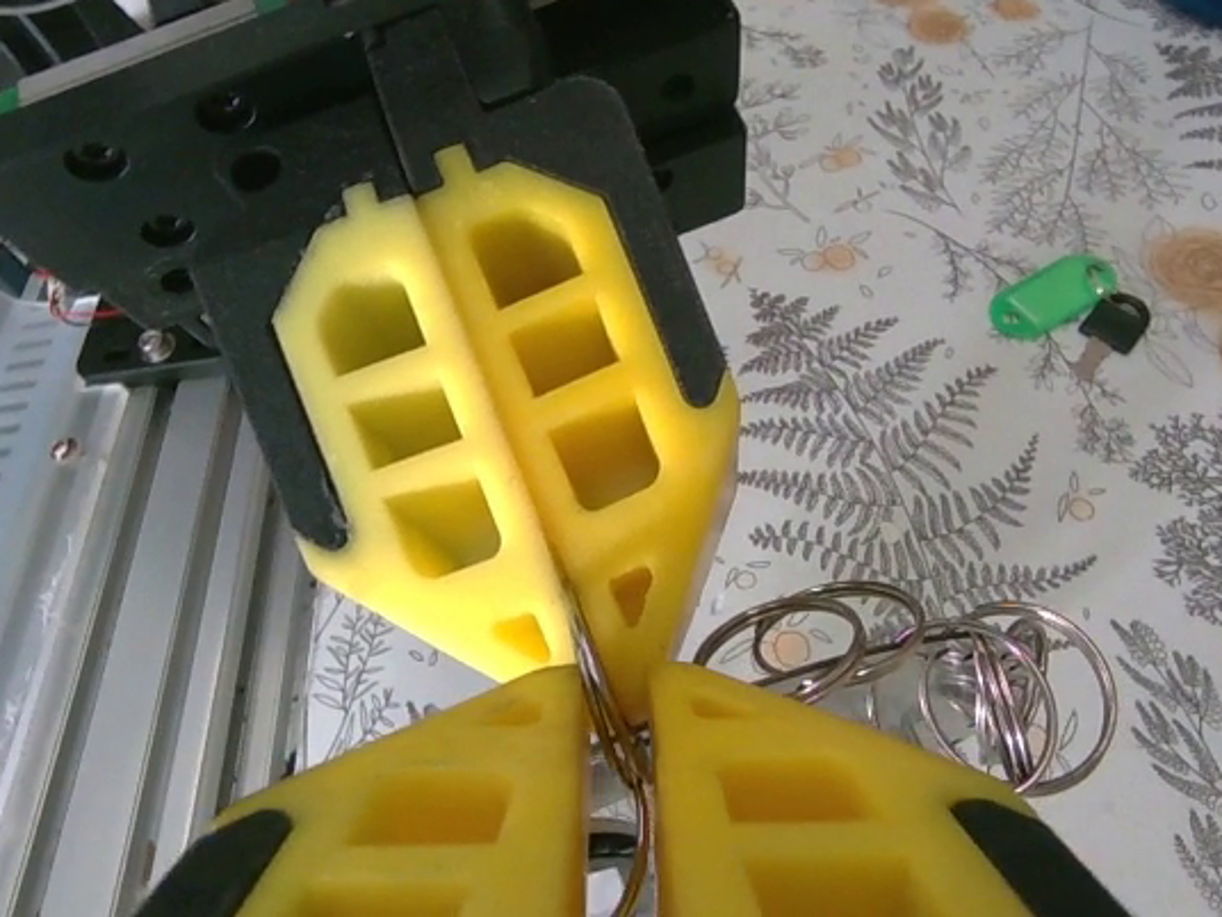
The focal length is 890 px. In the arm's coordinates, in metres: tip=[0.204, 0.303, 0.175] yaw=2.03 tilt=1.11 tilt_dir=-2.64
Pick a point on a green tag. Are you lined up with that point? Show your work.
Green tag: at (1058, 295)
Going straight down, the gripper lands at: (676, 915)
Error right in the image ≈ 0.147 m
Error up in the image ≈ 0.182 m
Image right, in the arm's axes = (cos(yaw), sin(yaw)) = (cos(2.03), sin(2.03)) = (-0.443, 0.896)
Image up, in the arm's axes = (-sin(yaw), cos(yaw)) = (-0.896, -0.443)
Move = error right × image right + error up × image up = 0.147 × (-0.443, 0.896) + 0.182 × (-0.896, -0.443) = (-0.228, 0.051) m
Goal = tip + move = (0.204, 0.303) + (-0.228, 0.051) = (-0.024, 0.354) m
Length of the move = √((-0.228)² + 0.051²) = 0.234 m
Lined up (within 0.02 m)? 0.234 ≥ 0.02, so no
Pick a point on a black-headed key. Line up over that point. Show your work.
Black-headed key: at (1113, 325)
Going straight down, the gripper lands at: (676, 915)
Error right in the image ≈ 0.161 m
Error up in the image ≈ 0.167 m
Image right, in the arm's axes = (cos(yaw), sin(yaw)) = (cos(2.03), sin(2.03)) = (-0.443, 0.896)
Image up, in the arm's axes = (-sin(yaw), cos(yaw)) = (-0.896, -0.443)
Move = error right × image right + error up × image up = 0.161 × (-0.443, 0.896) + 0.167 × (-0.896, -0.443) = (-0.221, 0.070) m
Goal = tip + move = (0.204, 0.303) + (-0.221, 0.070) = (-0.017, 0.373) m
Length of the move = √((-0.221)² + 0.070²) = 0.232 m
Lined up before the move (within 0.02 m)? 0.232 ≥ 0.02, so no
